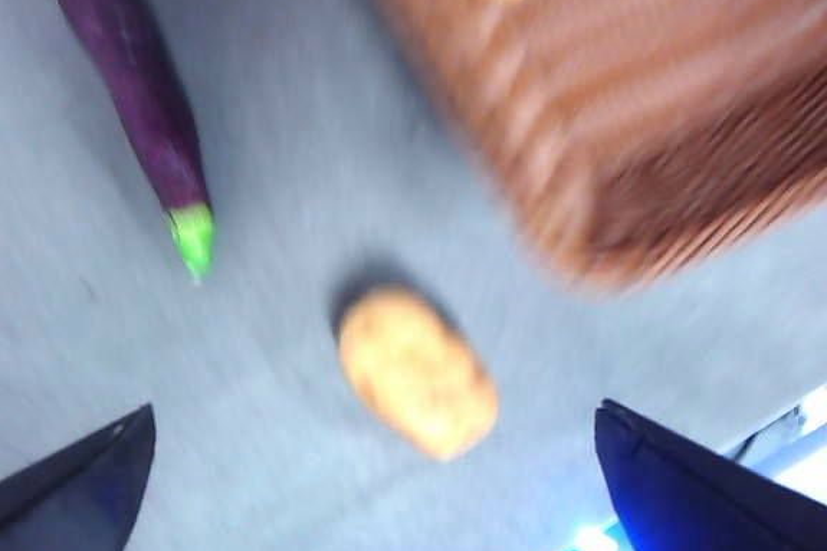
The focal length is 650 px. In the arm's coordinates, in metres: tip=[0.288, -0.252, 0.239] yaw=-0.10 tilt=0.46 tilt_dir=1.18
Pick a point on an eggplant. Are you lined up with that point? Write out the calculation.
Eggplant: at (102, 3)
Going straight down, the gripper lands at: (321, 377)
Gap right in the picture ≈ -0.104 m
Gap up in the picture ≈ 0.178 m
Picture right, in the arm's axes = (cos(yaw), sin(yaw)) = (cos(-0.10), sin(-0.10)) = (0.995, -0.100)
Picture up, in the arm's axes = (-sin(yaw), cos(yaw)) = (0.100, 0.995)
Move = gap right × picture right + gap up × picture up = -0.104 × (0.995, -0.100) + 0.178 × (0.100, 0.995) = (-0.086, 0.188) m
Target = tip + move = (0.288, -0.252) + (-0.086, 0.188) = (0.202, -0.064) m
Distance to move = √((-0.086)² + 0.188²) = 0.207 m
Lined up (within 0.02 m)? 0.207 ≥ 0.02, so no
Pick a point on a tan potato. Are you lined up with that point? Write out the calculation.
Tan potato: at (410, 367)
Going straight down, the gripper lands at: (321, 377)
Gap right in the picture ≈ 0.040 m
Gap up in the picture ≈ 0.007 m
Picture right, in the arm's axes = (cos(yaw), sin(yaw)) = (cos(-0.10), sin(-0.10)) = (0.995, -0.100)
Picture up, in the arm's axes = (-sin(yaw), cos(yaw)) = (0.100, 0.995)
Move = gap right × picture right + gap up × picture up = 0.040 × (0.995, -0.100) + 0.007 × (0.100, 0.995) = (0.041, 0.003) m
Target = tip + move = (0.288, -0.252) + (0.041, 0.003) = (0.329, -0.249) m
Distance to move = √(0.041² + 0.003²) = 0.041 m
Lined up (within 0.02 m)? 0.041 ≥ 0.02, so no
